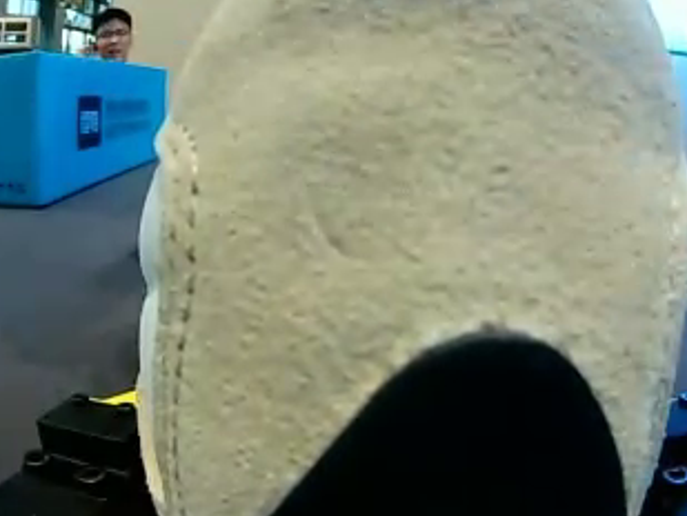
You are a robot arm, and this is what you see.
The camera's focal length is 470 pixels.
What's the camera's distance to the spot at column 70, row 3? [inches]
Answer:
approximately 182.3in
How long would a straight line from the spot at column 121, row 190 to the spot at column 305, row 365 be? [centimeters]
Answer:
approximately 48.5cm
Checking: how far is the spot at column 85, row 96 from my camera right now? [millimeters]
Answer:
approximately 420mm
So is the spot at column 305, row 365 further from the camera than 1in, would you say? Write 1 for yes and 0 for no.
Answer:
1
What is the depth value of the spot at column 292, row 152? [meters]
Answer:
approximately 0.043m
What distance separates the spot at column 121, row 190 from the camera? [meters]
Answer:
approximately 0.460m
